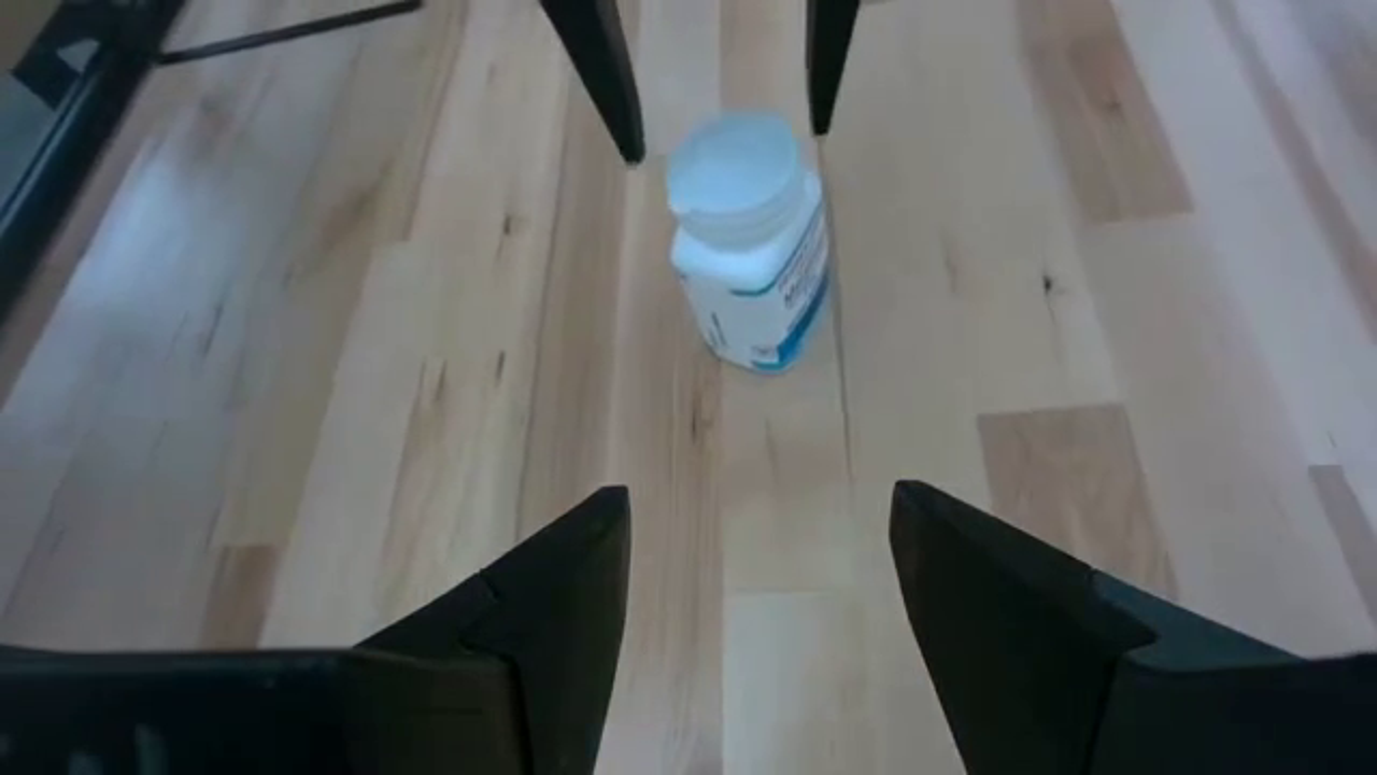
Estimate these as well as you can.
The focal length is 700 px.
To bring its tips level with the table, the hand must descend twelve centimetres.
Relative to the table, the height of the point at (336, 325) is zero centimetres.
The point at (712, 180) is eight centimetres above the table.
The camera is twenty-three centimetres above the table.
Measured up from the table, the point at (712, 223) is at eight centimetres.
